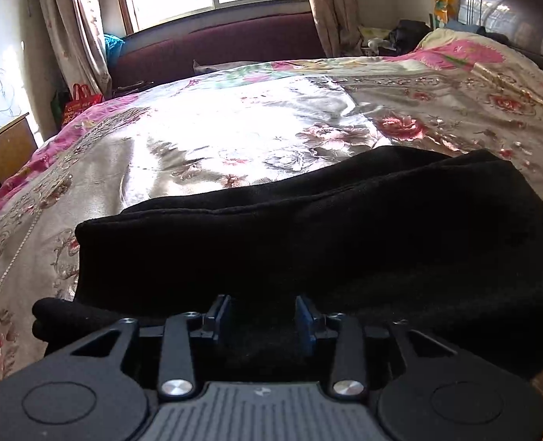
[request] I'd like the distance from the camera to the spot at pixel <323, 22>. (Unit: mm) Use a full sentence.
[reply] The distance from the camera to the spot at pixel <323, 22> is 1714 millimeters.
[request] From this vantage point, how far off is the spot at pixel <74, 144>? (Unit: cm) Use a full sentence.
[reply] From the lens, the spot at pixel <74, 144> is about 63.9 centimeters away.
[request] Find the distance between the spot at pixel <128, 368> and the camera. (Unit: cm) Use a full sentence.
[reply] From the viewpoint of this photo, the spot at pixel <128, 368> is 6.5 centimeters away.
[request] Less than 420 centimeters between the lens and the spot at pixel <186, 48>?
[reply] Yes
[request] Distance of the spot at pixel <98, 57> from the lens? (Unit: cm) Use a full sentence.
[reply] Relative to the camera, the spot at pixel <98, 57> sits at a depth of 161.6 centimeters.
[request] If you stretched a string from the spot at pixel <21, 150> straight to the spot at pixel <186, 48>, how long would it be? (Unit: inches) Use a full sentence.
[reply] The actual distance between the spot at pixel <21, 150> and the spot at pixel <186, 48> is close to 52.2 inches.
